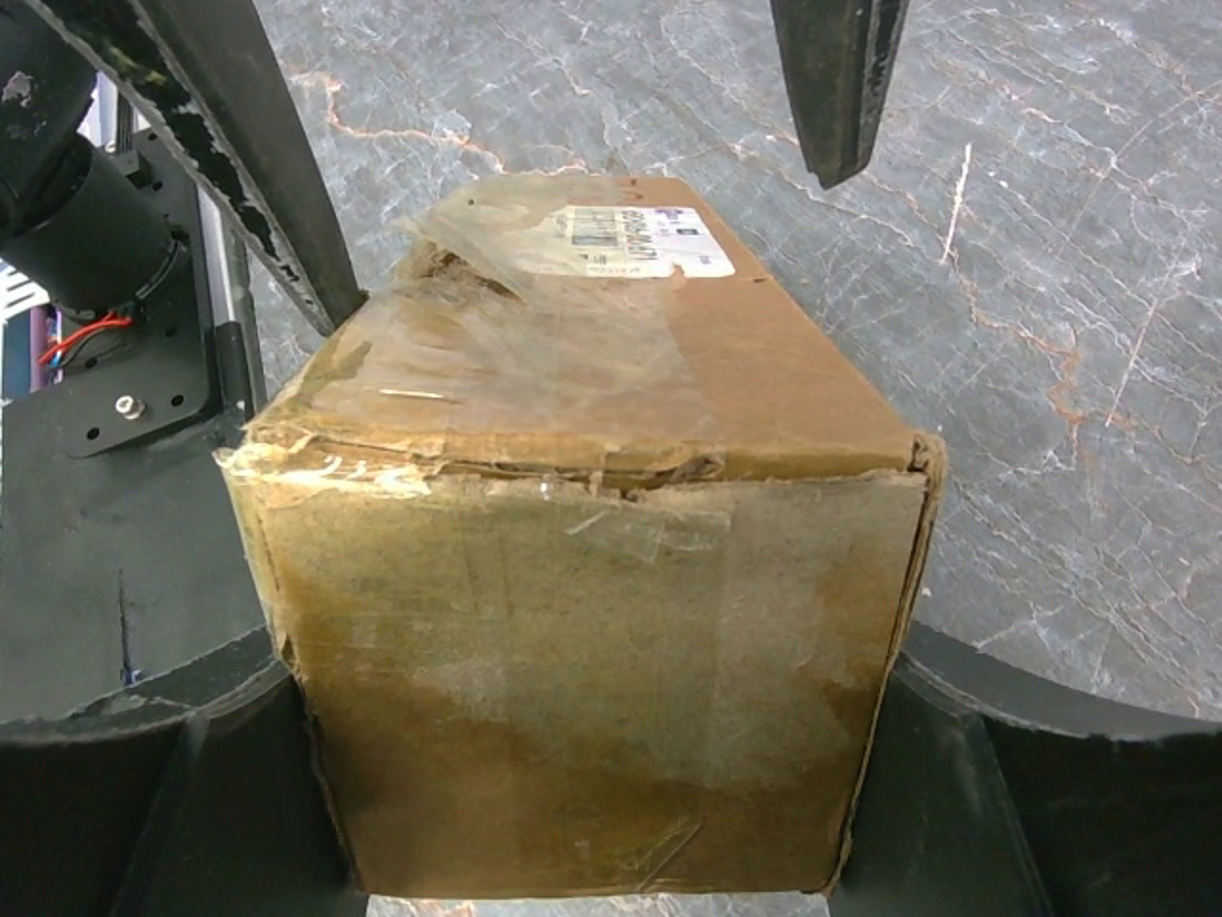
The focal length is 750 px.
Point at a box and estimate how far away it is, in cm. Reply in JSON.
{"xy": [583, 516], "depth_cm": 7.5}
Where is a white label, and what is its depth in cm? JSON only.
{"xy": [631, 243], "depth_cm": 15.8}
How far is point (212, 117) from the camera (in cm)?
8.0
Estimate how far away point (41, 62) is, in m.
0.271
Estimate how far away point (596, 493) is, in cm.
7.4
